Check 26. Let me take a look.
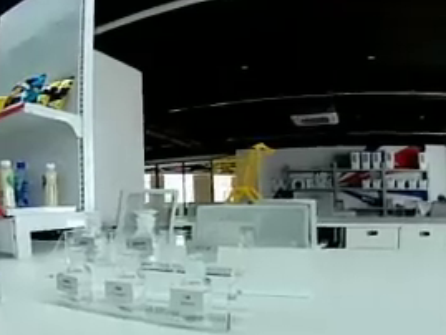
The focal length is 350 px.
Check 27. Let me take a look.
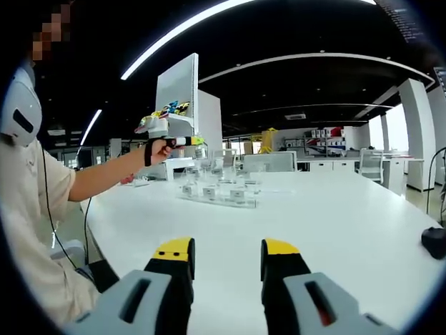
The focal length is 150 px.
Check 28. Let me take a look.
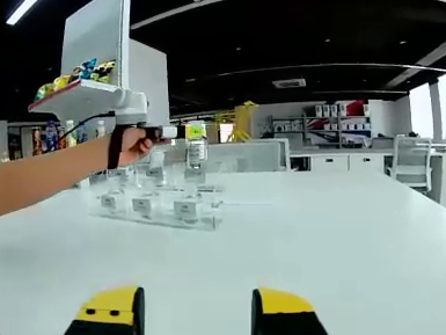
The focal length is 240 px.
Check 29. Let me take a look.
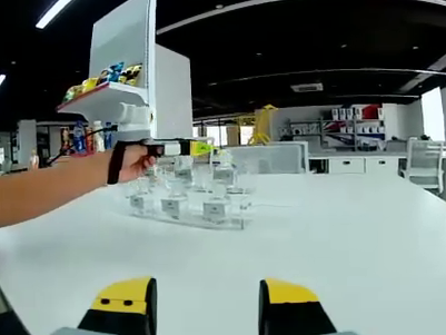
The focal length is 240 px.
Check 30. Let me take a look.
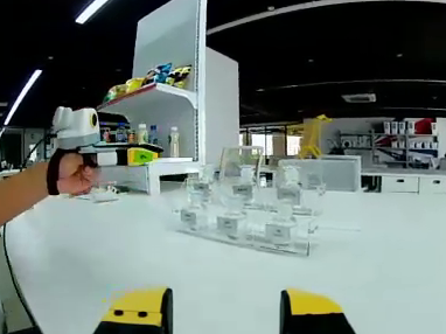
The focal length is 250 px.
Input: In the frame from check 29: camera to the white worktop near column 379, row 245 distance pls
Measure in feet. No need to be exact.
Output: 1 ft
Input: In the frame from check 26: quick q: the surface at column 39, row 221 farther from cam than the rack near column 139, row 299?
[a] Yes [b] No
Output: a
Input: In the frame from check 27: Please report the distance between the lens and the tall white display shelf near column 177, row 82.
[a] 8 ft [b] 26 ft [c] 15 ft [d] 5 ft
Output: d
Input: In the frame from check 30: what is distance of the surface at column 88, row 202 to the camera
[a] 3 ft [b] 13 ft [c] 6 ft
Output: a
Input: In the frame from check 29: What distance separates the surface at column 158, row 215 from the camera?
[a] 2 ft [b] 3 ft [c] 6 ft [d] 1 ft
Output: a
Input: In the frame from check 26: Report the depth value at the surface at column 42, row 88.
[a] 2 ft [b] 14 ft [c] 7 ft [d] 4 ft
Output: d
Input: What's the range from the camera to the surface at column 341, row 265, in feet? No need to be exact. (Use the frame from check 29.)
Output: 1 ft
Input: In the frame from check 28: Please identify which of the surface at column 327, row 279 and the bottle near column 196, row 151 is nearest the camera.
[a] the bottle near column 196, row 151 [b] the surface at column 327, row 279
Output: b
